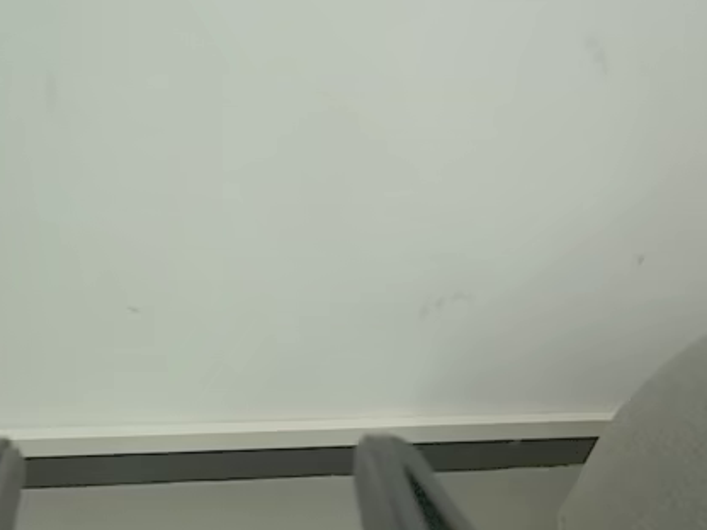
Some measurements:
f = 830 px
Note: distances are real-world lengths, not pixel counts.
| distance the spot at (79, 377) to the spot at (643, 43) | 22 inches. |
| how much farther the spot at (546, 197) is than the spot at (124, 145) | 7 inches. |
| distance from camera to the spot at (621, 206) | 34 inches. |
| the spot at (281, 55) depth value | 26 inches. |
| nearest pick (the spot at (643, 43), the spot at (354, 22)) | The spot at (354, 22). |
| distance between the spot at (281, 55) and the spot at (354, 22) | 2 inches. |
